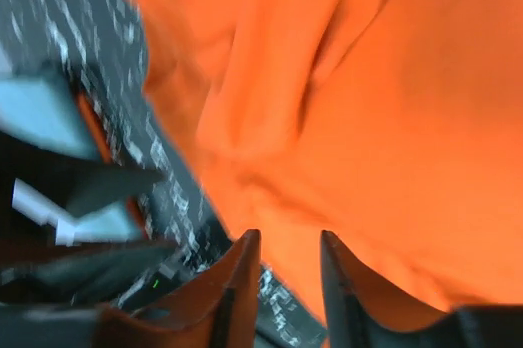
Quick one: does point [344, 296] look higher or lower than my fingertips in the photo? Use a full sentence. In the photo, point [344, 296] appears lower than the fingertips.
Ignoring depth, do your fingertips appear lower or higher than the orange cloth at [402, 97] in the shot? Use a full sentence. In the shot, the fingertips appear lower than the orange cloth at [402, 97].
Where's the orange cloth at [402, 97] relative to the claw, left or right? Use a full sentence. To reach the orange cloth at [402, 97], the hand has to go right.
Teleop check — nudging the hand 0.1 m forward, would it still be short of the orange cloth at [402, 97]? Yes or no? no
